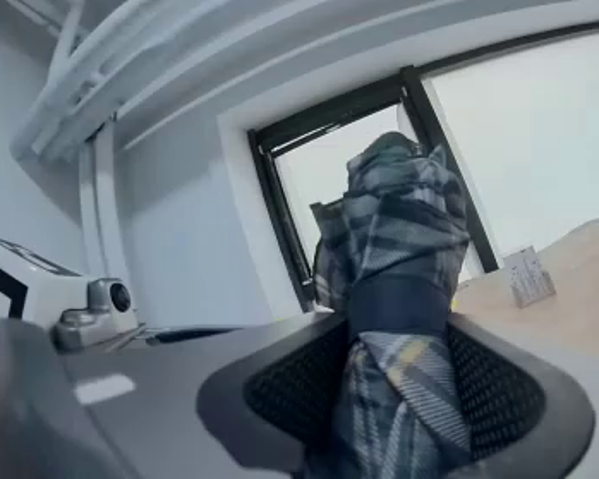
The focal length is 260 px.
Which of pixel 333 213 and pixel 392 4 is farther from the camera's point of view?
pixel 392 4

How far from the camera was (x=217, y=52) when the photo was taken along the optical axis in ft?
3.248

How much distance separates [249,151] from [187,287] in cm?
72.7

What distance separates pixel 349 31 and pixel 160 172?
3.740 feet

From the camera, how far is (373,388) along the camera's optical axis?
0.268 ft

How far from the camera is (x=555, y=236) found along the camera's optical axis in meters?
0.896

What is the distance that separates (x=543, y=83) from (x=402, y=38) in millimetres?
905

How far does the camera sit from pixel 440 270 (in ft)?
0.295

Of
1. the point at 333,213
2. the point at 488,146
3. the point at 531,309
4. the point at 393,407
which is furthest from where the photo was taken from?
the point at 488,146

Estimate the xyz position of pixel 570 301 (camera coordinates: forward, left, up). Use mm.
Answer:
(362, -557, -175)

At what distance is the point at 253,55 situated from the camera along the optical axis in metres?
1.087

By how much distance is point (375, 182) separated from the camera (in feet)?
0.322

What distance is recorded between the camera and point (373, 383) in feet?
0.271

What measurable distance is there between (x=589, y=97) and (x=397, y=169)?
1.798 meters

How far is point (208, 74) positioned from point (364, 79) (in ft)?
2.566

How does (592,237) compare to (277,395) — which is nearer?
(277,395)

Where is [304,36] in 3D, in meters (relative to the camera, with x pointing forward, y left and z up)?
(0.989, 0.042, 0.905)

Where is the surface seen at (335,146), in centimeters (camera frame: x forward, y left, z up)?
(129.9, -17.0, 48.1)

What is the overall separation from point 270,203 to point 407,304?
131.9cm

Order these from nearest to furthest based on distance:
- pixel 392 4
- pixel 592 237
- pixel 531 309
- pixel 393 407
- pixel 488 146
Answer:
pixel 393 407 < pixel 531 309 < pixel 592 237 < pixel 392 4 < pixel 488 146

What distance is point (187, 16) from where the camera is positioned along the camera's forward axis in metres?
0.816

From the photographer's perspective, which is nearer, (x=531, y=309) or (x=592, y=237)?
(x=531, y=309)

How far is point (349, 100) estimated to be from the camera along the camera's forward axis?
1.206m
